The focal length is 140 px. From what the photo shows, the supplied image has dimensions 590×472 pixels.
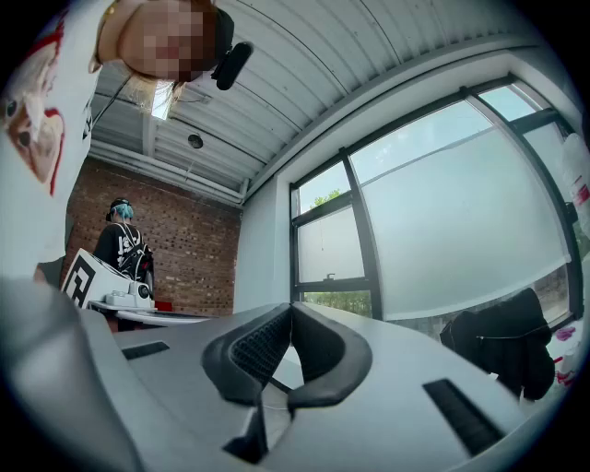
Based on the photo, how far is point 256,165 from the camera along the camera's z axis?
81.03 inches

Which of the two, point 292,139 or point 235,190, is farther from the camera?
point 235,190

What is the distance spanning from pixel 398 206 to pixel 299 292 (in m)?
1.31

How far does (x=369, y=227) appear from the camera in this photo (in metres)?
1.08

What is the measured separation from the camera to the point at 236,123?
138.4cm

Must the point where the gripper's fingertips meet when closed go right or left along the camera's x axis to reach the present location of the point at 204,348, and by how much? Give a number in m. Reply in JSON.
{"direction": "left", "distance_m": 0.033}

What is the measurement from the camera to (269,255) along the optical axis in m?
1.54

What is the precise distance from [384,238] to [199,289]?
2.32 meters

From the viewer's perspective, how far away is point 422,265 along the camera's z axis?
0.78 metres

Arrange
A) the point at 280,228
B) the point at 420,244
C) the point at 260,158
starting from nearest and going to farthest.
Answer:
the point at 420,244, the point at 280,228, the point at 260,158

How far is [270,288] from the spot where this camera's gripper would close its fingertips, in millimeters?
1406

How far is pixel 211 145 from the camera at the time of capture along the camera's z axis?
5.176 feet

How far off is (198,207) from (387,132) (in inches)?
108.61

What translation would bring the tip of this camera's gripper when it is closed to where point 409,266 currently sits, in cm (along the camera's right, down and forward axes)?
(85.7, 20.2, 73.8)

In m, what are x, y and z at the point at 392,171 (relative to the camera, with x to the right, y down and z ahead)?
(0.912, -0.570, 1.090)

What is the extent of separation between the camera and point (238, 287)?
1.96m

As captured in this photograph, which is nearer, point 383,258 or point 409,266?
point 409,266

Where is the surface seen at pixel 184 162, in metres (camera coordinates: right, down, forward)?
(-1.735, -1.102, 1.714)

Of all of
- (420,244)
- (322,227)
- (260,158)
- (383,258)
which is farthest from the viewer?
(260,158)

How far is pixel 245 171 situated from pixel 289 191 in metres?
0.85

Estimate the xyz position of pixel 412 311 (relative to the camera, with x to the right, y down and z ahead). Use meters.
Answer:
(0.841, 0.563, 0.740)

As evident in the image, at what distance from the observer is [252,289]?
64.90 inches

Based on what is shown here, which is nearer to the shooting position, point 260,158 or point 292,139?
point 292,139

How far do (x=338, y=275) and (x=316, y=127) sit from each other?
159.7 centimetres

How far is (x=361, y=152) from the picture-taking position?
1.38 meters

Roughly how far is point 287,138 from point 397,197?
60.80 inches

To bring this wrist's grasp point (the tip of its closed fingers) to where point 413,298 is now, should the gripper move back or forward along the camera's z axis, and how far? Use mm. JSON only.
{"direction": "forward", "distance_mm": 657}
